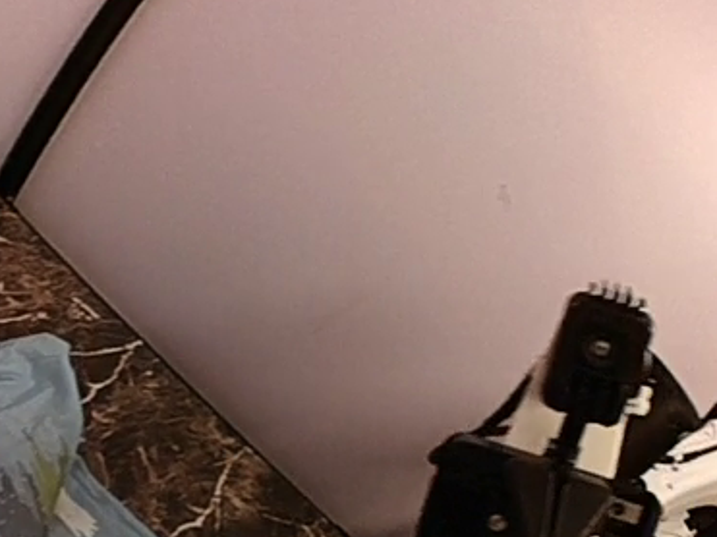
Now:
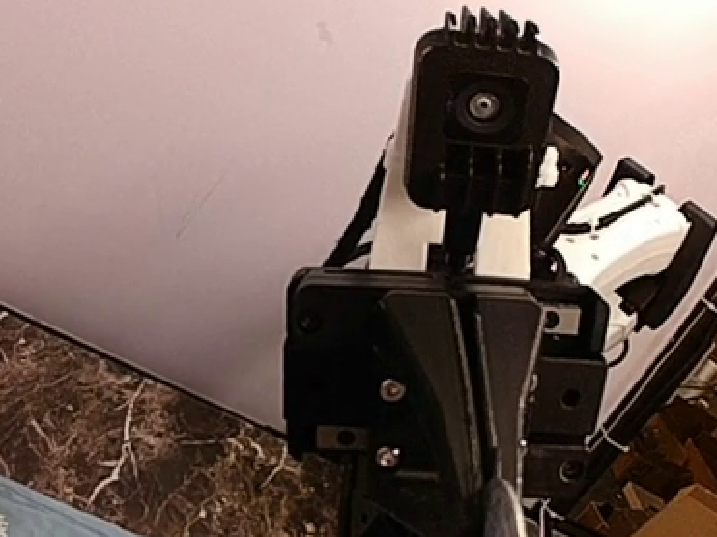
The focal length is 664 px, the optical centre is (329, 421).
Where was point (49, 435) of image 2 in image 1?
[151, 465]
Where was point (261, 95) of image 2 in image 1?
[432, 232]
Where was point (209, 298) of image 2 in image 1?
[325, 395]
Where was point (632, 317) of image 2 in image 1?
[691, 533]
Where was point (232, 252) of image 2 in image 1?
[360, 361]
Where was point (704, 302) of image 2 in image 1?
out of view
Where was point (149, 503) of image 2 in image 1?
out of view
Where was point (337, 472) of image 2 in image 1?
out of view
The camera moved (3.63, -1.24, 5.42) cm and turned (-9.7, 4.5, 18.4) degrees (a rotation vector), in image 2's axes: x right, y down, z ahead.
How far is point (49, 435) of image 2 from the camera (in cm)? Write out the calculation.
Same point in image 1: (151, 465)
Lens distortion: too large to triangulate
Depth ≈ 55.2 cm
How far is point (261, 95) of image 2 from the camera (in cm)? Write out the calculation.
Same point in image 1: (432, 232)
Lens distortion: too large to triangulate
Depth ≈ 59.5 cm
